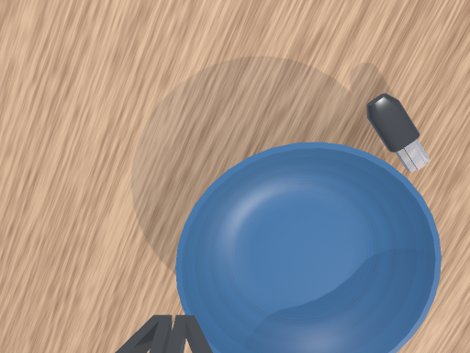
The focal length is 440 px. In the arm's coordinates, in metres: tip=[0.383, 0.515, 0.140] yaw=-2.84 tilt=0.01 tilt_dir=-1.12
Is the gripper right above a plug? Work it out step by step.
Plug: pixel (397, 130)
Where the gripper would land: (209, 173)
Error right in the picture ≈ 0.095 m
Error up in the picture ≈ 0.027 m
Picture right, in the arm's axes = (cos(yaw), sin(yaw)) = (cos(-2.84), sin(-2.84)) = (-0.955, -0.297)
Picture up, in the arm's axes = (-sin(yaw), cos(yaw)) = (0.297, -0.955)
Move = error right × picture right + error up × picture up = 0.095 × (-0.955, -0.297) + 0.027 × (0.297, -0.955) = (-0.083, -0.054) m
Target = tip + move = (0.383, 0.515) + (-0.083, -0.054) = (0.300, 0.461) m
Length of the move = √((-0.083)² + (-0.054)²) = 0.099 m
Lined up (within 0.02 m)? 0.099 ≥ 0.02, so no
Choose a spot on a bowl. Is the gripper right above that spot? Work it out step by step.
Bowl: pixel (309, 255)
Where the gripper would land: (209, 173)
Error right in the picture ≈ 0.057 m
Error up in the picture ≈ -0.045 m
Picture right, in the arm's axes = (cos(yaw), sin(yaw)) = (cos(-2.84), sin(-2.84)) = (-0.955, -0.297)
Picture up, in the arm's axes = (-sin(yaw), cos(yaw)) = (0.297, -0.955)
Move = error right × picture right + error up × picture up = 0.057 × (-0.955, -0.297) + (-0.045) × (0.297, -0.955) = (-0.068, 0.026) m
Target = tip + move = (0.383, 0.515) + (-0.068, 0.026) = (0.315, 0.541) m
Length of the move = √((-0.068)² + 0.026²) = 0.073 m
Lined up (within 0.02 m)? 0.073 ≥ 0.02, so no
